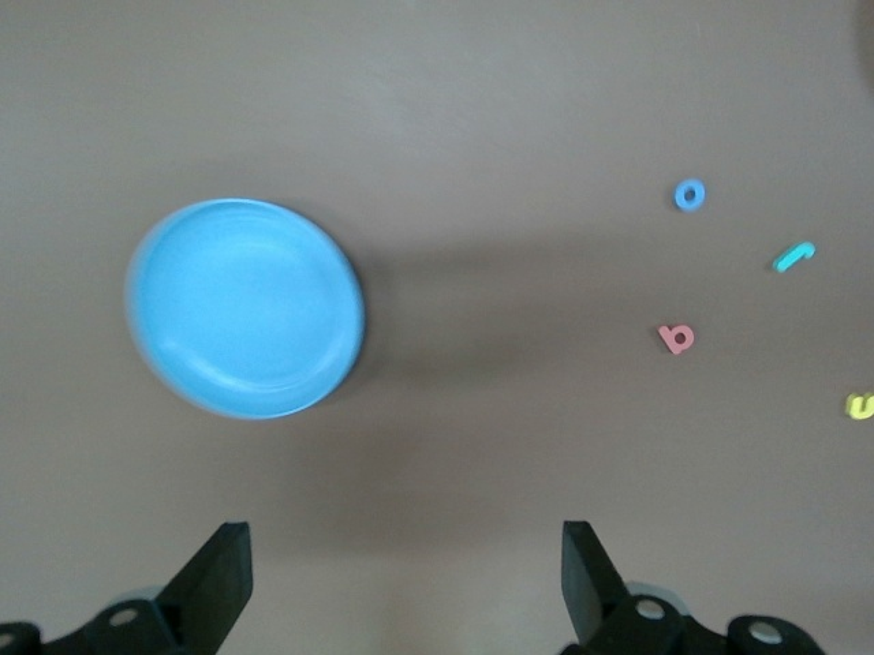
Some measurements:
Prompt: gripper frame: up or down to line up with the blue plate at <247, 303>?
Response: up

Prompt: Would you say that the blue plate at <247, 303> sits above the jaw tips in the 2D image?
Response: yes

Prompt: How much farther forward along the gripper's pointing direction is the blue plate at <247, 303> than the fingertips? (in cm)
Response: 31.1 centimetres

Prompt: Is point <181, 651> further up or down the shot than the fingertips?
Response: down

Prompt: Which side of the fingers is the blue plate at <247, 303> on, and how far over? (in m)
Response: 0.162 metres to the left

